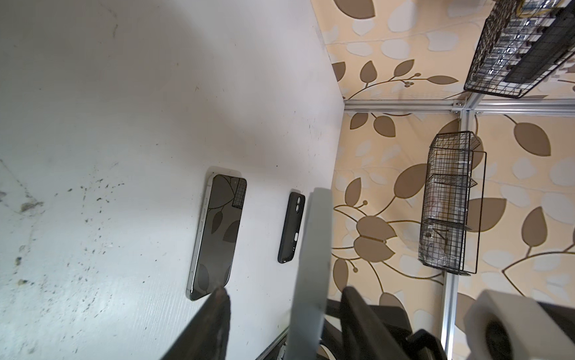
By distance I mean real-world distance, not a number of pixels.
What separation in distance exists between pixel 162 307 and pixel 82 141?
0.567ft

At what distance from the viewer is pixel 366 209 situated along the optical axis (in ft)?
2.752

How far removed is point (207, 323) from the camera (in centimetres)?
7.1

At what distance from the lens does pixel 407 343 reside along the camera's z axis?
0.168m

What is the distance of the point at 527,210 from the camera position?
657 millimetres

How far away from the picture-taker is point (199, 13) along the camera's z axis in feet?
0.746

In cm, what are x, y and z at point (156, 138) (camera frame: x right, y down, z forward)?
(-12.3, -3.7, 20.4)

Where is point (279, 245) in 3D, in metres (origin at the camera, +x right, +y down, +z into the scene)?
(-0.017, 0.134, 0.488)

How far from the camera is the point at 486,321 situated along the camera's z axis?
0.108 meters

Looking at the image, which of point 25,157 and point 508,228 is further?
point 508,228

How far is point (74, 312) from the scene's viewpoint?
168mm

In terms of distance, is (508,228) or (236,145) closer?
(236,145)

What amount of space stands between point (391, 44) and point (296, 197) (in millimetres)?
461

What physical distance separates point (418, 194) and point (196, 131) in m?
0.782

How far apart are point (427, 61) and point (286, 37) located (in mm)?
457

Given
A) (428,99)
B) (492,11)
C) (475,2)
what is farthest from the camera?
(428,99)

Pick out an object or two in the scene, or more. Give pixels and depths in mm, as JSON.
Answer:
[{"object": "empty black case", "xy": [290, 227], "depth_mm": 514}, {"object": "bare phone", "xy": [216, 236], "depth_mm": 286}]

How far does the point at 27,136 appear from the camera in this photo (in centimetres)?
13.3
